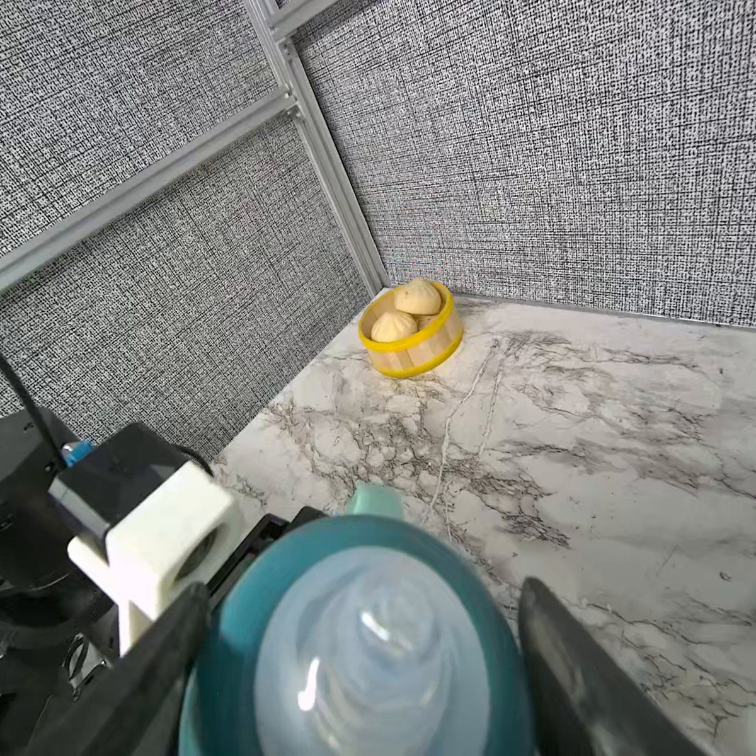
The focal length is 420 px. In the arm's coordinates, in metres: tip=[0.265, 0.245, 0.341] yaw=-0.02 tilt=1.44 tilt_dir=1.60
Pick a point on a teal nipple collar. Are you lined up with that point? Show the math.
Teal nipple collar: pixel (227, 654)
Going straight down, the gripper lands at: (367, 608)
Error right in the picture ≈ -0.018 m
Error up in the picture ≈ -0.014 m
Picture right, in the arm's axes = (cos(yaw), sin(yaw)) = (cos(-0.02), sin(-0.02)) = (1.000, -0.020)
Picture up, in the arm's axes = (-sin(yaw), cos(yaw)) = (0.020, 1.000)
Move = error right × picture right + error up × picture up = -0.018 × (1.000, -0.020) + (-0.014) × (0.020, 1.000) = (-0.018, -0.014) m
New position = tip + move = (0.265, 0.245) + (-0.018, -0.014) = (0.247, 0.231) m
Distance to move = √((-0.018)² + (-0.014)²) = 0.023 m
Lined up (within 0.02 m)? 0.023 ≥ 0.02, so no
